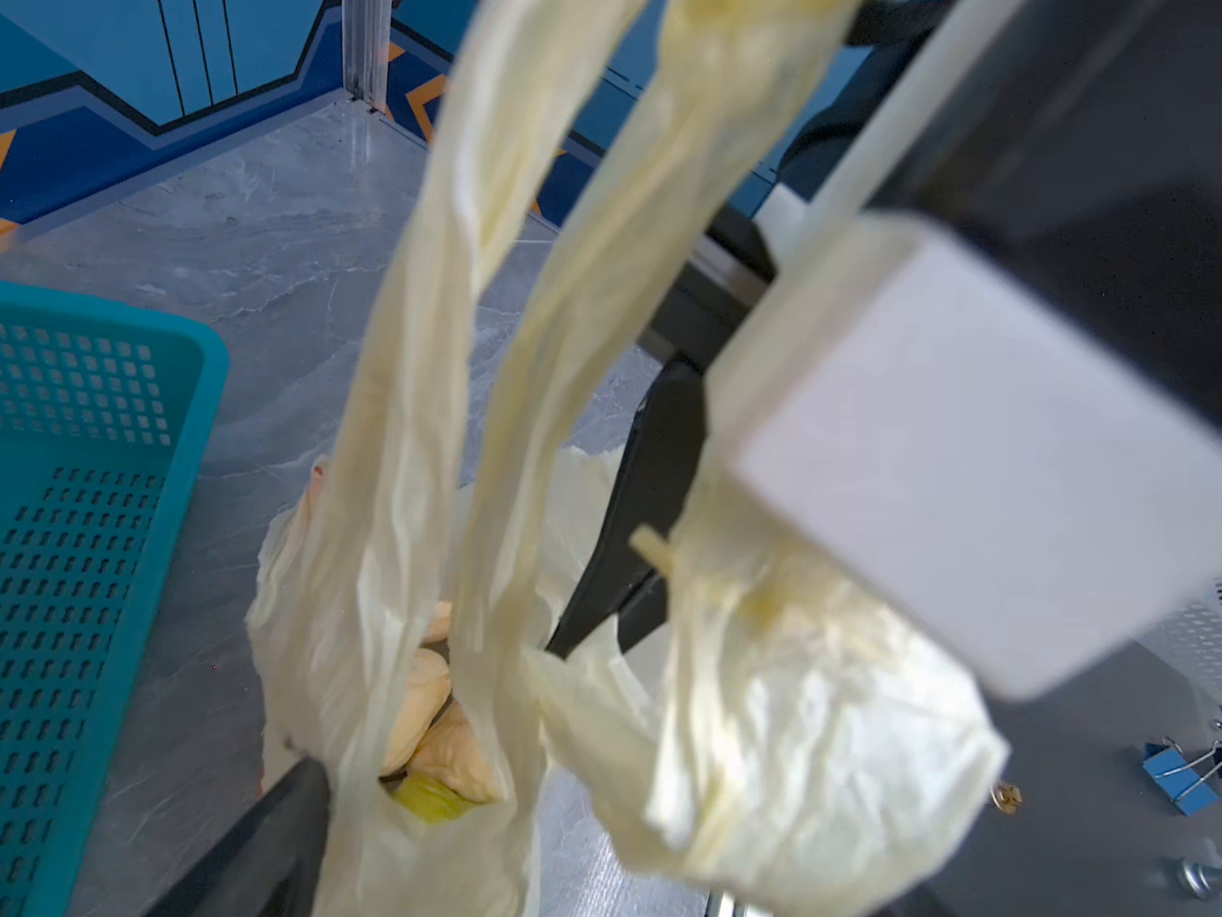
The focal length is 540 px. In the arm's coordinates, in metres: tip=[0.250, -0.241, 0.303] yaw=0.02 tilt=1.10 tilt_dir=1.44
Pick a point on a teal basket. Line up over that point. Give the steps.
Teal basket: at (3, 413)
Spot straight below the gripper: (409, 853)
Offset right in the picture: about -0.295 m
Offset up in the picture: about 0.221 m
Picture right, in the arm's axes = (cos(yaw), sin(yaw)) = (cos(0.02), sin(0.02)) = (1.000, 0.020)
Picture up, in the arm's axes = (-sin(yaw), cos(yaw)) = (-0.020, 1.000)
Move = offset right * picture right + offset up * picture up = -0.295 * (1.000, 0.020) + 0.221 * (-0.020, 1.000) = (-0.299, 0.215) m
Target = tip + move = (0.250, -0.241) + (-0.299, 0.215) = (-0.049, -0.026) m
Distance to move = sqrt((-0.299)^2 + 0.215^2) = 0.368 m
Already lined up (within 0.02 m)? 0.368 >= 0.02, so no
